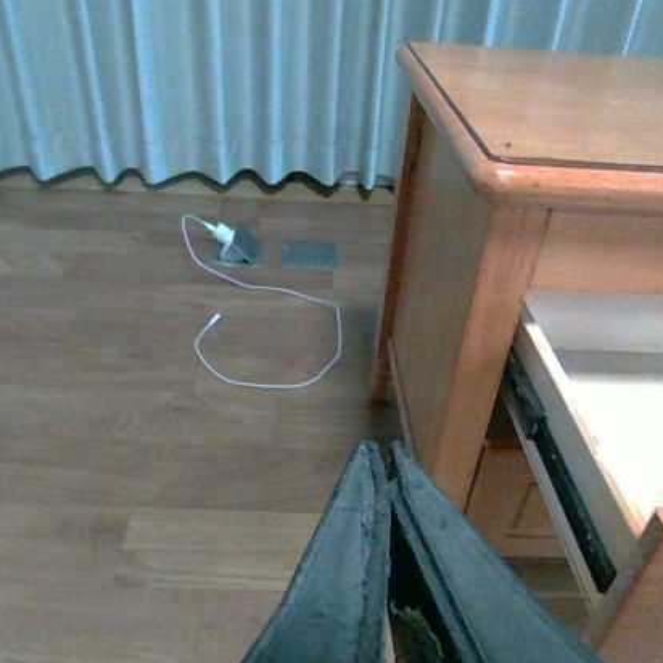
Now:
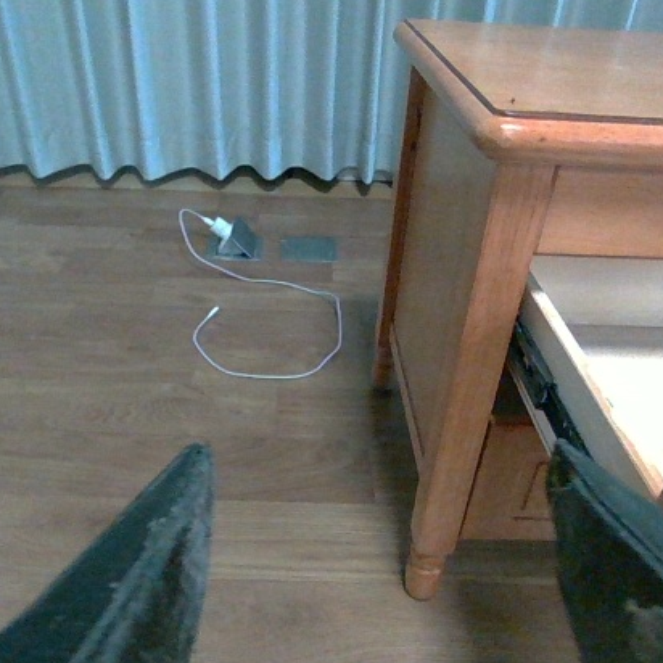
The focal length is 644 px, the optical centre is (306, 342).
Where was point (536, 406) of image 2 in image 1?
[527, 436]
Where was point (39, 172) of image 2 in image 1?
[42, 175]
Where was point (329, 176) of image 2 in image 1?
[330, 181]
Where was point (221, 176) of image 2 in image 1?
[223, 180]
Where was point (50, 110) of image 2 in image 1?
[54, 113]
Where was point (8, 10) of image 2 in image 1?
[13, 14]
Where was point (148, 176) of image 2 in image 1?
[151, 179]
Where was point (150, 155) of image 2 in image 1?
[153, 158]
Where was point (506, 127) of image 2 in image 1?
[500, 173]
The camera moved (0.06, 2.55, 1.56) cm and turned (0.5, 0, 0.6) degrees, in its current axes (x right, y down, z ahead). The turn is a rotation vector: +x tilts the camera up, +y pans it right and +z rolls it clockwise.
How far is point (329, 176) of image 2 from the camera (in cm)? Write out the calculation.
Match in image 1: (330, 181)
Lens distortion: small
Corrected for the turn = (330, 181) rotated by (-0.5, 0, -0.6) degrees = (328, 187)
Shift in y = 187 − 176 = 11 px
Pixels from centre = 187 − 342 = -155 px
Depth = (focal length × move down − pixels from centre × move ahead) ÷ shift = (644 × 2.55 − (-155) × 1.56) ÷ 11 = (1642.2 − (-241.8)) ÷ 11 = 1884 ÷ 11 = 171.3 cm
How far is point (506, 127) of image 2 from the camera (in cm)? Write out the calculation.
Match in image 1: (500, 173)
Lens distortion: small
Corrected for the turn = (500, 173) rotated by (-0.5, 0, -0.6) degrees = (498, 177)
Shift in y = 177 − 127 = 50 px
Pixels from centre = 177 − 342 = -165 px
Depth = (focal length × move down − pixels from centre × move ahead) ÷ shift = (644 × 2.55 − (-165) × 1.56) ÷ 50 = (1642.2 − (-257.4)) ÷ 50 = 1899.6 ÷ 50 = 38.0 cm
